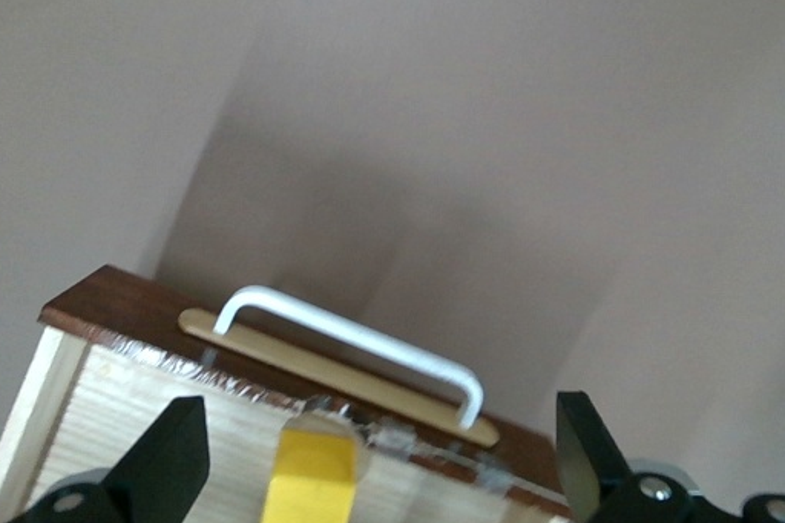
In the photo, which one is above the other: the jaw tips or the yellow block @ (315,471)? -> the jaw tips
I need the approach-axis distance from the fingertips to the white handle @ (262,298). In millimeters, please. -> about 173 millimeters
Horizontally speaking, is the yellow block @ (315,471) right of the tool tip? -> no
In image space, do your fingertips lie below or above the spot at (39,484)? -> above
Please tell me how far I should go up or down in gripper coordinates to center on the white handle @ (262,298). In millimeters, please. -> down 22 millimeters
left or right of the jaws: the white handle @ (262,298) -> left
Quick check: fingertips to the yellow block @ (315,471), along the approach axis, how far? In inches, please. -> about 7 inches
